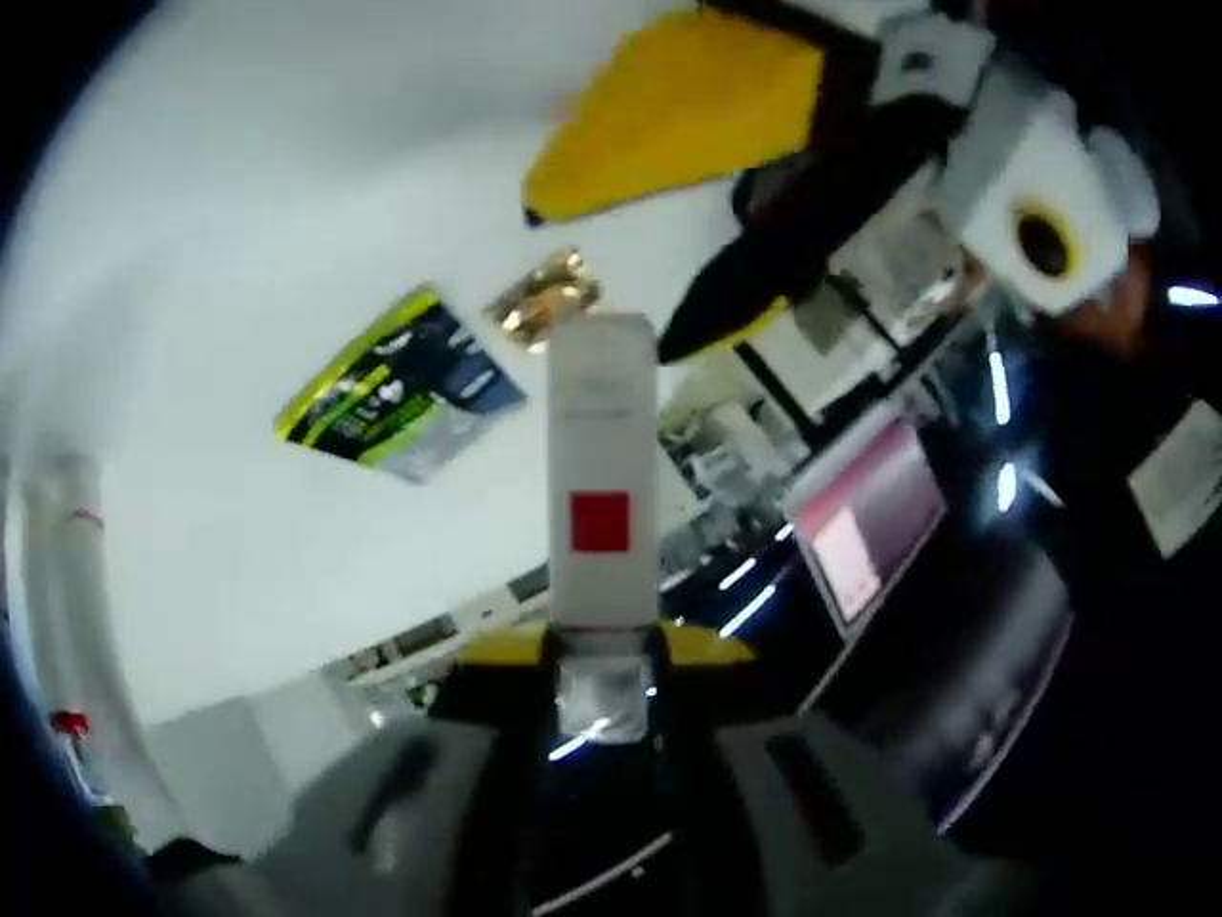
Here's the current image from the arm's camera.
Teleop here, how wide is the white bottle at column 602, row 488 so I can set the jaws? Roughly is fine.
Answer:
3 cm
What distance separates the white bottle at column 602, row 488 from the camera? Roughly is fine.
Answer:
10 cm
